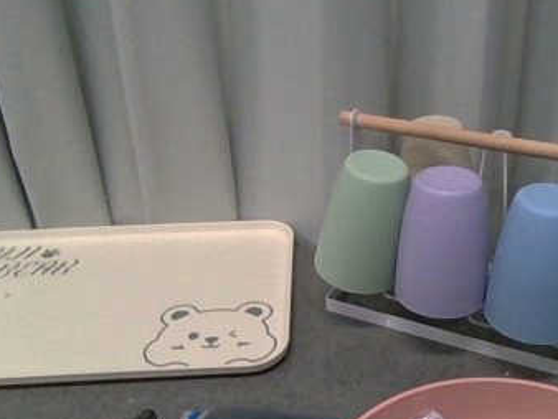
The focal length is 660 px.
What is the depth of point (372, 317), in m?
0.617
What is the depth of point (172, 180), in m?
0.735
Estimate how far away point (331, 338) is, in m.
0.605
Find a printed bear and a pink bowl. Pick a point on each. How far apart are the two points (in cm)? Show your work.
Printed bear: at (222, 337), depth ≈ 60.4 cm
Pink bowl: at (497, 411), depth ≈ 39.8 cm
Offset in the image plane ≈ 21.3 cm
Depth offset = 60.4 - 39.8 = 20.6 cm
Distance = sqrt(offset in the image plane^2 + depth offset^2) = sqrt(21.3^2 + 20.6^2) = 29.6 cm
